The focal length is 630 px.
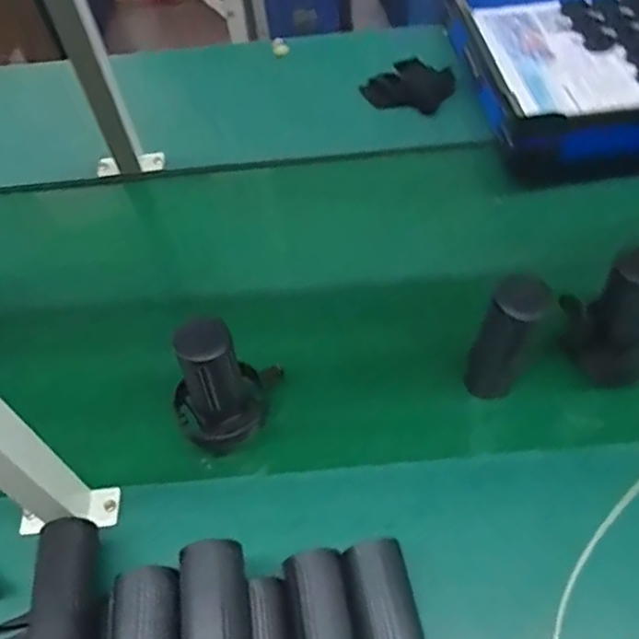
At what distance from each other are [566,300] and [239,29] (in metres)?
1.279

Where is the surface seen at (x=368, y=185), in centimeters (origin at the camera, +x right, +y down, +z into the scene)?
(8.0, -21.7, 102.8)

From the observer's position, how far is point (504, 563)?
0.605 metres

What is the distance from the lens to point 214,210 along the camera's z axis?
1047 mm

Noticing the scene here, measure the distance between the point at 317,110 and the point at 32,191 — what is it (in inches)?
26.27

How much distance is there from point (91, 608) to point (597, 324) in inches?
22.33

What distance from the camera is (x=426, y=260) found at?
40.41 inches

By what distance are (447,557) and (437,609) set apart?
0.049 metres

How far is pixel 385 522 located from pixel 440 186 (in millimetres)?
568

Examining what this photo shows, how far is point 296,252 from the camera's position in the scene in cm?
107.1

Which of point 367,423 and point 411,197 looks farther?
point 411,197

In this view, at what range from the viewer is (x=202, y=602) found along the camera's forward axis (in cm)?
51.0

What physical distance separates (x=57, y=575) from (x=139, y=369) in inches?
13.32

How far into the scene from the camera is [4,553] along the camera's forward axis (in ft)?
2.094

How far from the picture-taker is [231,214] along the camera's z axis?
1.052 m

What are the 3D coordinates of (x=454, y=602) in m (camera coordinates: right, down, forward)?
(0.126, 0.265, 0.593)

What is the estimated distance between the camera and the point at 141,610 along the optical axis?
50.9 cm

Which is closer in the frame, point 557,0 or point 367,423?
point 367,423

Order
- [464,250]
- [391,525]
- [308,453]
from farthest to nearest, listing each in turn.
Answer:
[464,250]
[308,453]
[391,525]

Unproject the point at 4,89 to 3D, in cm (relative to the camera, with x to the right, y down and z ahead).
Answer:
(-64.7, -47.2, 130.0)

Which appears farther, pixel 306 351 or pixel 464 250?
pixel 464 250

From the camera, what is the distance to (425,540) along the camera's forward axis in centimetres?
62.4

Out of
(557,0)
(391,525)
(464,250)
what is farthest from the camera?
(557,0)
